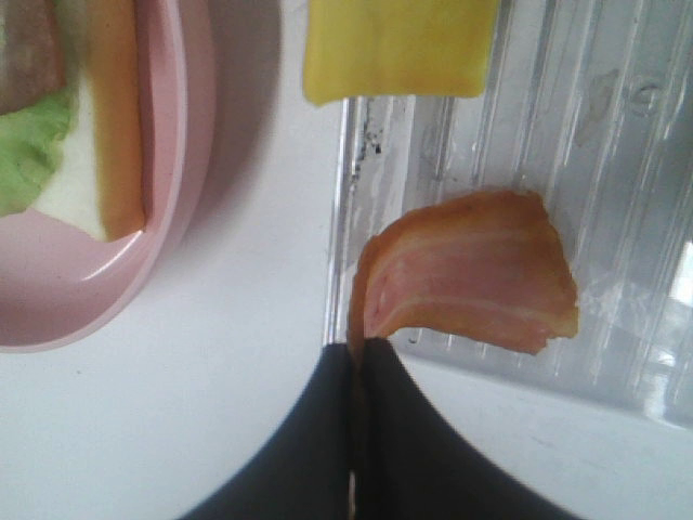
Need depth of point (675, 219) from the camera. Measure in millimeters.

It's about 149 millimeters away.

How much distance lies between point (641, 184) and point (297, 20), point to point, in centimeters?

My estimate is 10.9 centimeters.

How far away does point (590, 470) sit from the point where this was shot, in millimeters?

Approximately 180 millimeters.

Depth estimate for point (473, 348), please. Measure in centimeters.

Point (473, 348) sits about 17.9 centimeters away.

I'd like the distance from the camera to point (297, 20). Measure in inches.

The depth is 6.5 inches.

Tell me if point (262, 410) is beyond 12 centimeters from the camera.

yep

